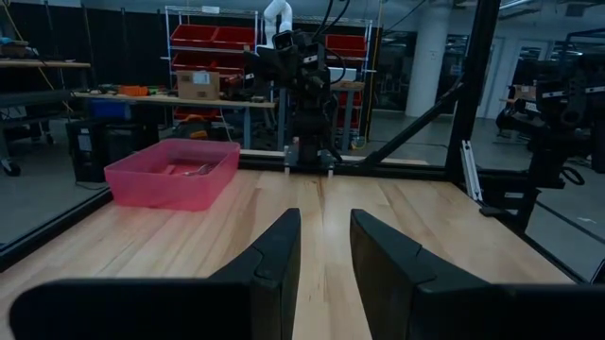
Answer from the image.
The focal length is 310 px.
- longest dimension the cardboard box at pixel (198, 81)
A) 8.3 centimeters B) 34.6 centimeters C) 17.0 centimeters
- B) 34.6 centimeters
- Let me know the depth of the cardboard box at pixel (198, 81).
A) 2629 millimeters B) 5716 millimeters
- A) 2629 millimeters
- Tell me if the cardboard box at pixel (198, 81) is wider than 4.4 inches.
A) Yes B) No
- A) Yes
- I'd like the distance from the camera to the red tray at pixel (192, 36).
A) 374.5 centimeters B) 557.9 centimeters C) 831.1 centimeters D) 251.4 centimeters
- A) 374.5 centimeters
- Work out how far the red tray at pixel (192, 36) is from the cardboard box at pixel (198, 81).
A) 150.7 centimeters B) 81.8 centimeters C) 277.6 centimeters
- A) 150.7 centimeters
